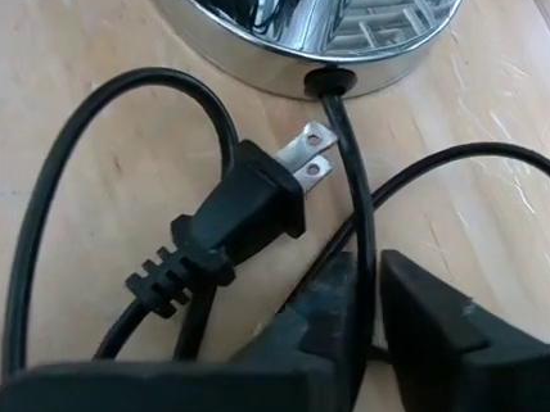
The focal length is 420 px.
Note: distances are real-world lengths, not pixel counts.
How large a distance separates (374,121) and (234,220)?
0.055 m

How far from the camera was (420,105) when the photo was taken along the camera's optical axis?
0.396 feet

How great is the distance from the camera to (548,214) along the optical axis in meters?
0.119

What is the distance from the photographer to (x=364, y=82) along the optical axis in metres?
0.110

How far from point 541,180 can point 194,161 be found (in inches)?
4.06

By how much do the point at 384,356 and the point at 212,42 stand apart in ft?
0.286

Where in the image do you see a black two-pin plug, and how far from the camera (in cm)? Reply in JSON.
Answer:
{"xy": [243, 218], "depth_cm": 8.5}

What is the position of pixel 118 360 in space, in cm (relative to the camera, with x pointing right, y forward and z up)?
(-3.5, 9.8, -3.4)

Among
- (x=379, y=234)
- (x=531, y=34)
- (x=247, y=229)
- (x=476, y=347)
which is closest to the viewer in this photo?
(x=476, y=347)

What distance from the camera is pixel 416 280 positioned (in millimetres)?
83

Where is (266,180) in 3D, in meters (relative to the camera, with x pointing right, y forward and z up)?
(-0.001, 0.087, 0.005)

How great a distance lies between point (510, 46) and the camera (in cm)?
12.8

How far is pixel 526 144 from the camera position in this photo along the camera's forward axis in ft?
0.400

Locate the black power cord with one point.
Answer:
(365,252)

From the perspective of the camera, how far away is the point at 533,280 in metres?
0.113

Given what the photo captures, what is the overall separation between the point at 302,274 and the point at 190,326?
0.094ft

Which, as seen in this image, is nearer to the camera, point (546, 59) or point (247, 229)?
point (247, 229)

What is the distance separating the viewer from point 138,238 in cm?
10.4

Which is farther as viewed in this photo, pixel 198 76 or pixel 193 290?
pixel 198 76
